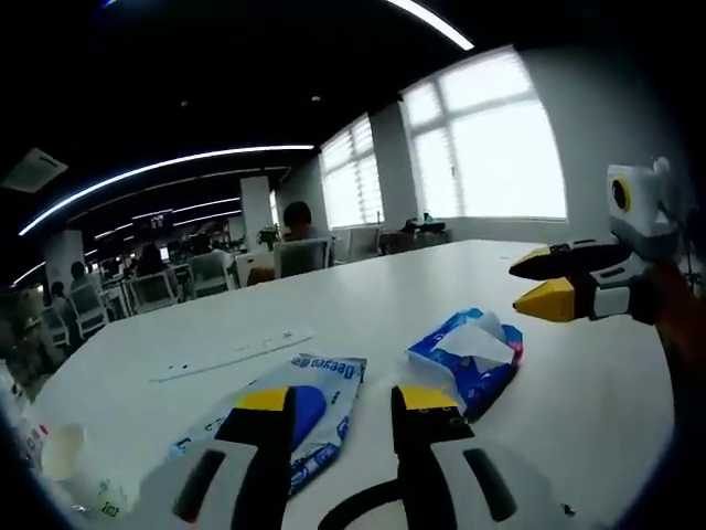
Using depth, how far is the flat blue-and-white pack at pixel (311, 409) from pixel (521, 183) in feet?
approximately 7.5 ft

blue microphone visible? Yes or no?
no

